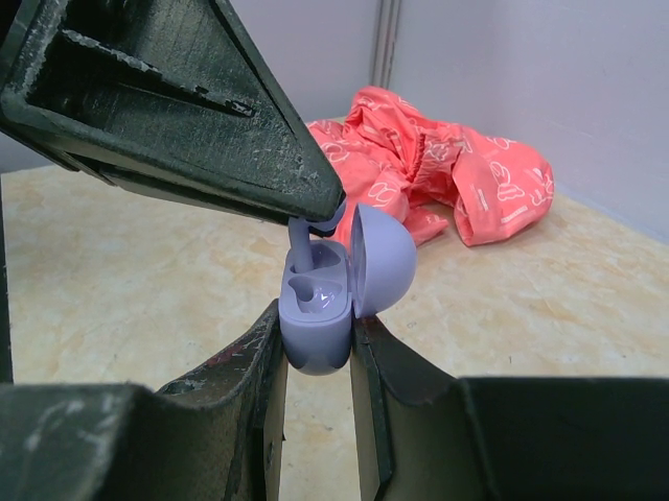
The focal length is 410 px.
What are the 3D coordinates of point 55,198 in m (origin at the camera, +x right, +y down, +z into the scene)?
(-0.357, -0.071, 0.519)

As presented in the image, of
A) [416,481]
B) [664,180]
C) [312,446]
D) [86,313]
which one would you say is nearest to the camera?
[416,481]

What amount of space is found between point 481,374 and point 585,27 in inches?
19.84

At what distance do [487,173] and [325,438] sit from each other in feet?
1.24

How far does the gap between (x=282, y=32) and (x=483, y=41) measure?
0.35 meters

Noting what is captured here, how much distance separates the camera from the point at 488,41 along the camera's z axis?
675mm

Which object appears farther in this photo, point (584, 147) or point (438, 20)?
point (438, 20)

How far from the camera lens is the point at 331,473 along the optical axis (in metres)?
0.27

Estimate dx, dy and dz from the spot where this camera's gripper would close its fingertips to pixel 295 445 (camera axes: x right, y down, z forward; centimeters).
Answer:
(-2.4, 11.4, 13.7)

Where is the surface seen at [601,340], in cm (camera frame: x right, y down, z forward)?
(25.4, 8.3, 38.6)

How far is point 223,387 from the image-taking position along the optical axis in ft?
0.25

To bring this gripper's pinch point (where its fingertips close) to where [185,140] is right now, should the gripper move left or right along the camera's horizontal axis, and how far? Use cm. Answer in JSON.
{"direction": "left", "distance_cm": 3.5}

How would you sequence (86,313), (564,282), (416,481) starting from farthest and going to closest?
(564,282) > (86,313) > (416,481)

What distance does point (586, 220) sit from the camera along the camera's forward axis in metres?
0.56

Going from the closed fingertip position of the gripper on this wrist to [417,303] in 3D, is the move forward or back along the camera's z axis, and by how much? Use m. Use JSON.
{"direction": "forward", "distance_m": 0.262}

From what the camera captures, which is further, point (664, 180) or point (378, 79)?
point (378, 79)

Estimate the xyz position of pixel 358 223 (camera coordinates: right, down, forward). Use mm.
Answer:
(7, -9, 126)

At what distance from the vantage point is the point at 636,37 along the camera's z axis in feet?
1.65

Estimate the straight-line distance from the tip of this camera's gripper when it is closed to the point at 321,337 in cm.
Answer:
4.1

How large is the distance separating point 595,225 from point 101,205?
2.140ft

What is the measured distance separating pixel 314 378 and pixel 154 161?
26.3cm

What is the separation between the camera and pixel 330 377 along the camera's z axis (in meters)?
0.33

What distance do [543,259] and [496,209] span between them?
0.08 m

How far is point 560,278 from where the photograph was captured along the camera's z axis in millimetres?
457

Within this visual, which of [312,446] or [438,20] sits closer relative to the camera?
[312,446]

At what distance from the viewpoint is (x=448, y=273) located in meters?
0.45

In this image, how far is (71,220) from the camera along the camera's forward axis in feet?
1.58
